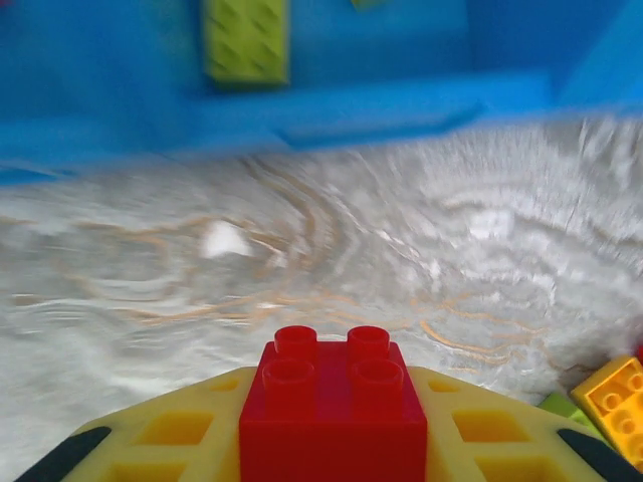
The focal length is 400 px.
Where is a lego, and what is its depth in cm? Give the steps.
Location: (246, 30)
Opposite edges: (205, 43), (286, 43)
Apparent span = 286 - 205 = 81 px
True span ≈ 3.3 cm
Distance = focal length · true span / apparent span = 400 · 3.3 / 81 = 16.3 cm
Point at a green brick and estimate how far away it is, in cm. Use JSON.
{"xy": [557, 404], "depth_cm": 20.2}
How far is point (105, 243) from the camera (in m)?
0.181
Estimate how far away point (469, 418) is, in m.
0.069
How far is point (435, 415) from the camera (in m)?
0.067
